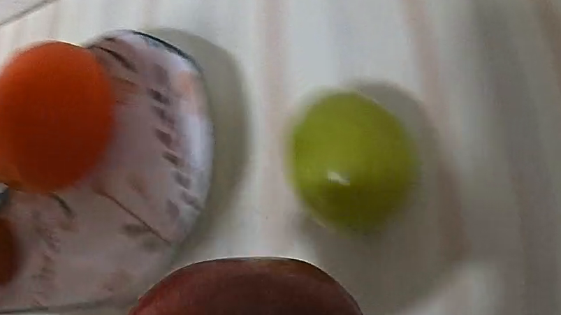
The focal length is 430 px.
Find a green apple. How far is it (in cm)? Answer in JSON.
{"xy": [352, 158], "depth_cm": 15.7}
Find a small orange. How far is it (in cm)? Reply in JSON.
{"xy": [45, 114], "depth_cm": 18.5}
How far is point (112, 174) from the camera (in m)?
0.235
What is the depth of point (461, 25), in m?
0.192
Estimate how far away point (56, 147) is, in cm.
19.2
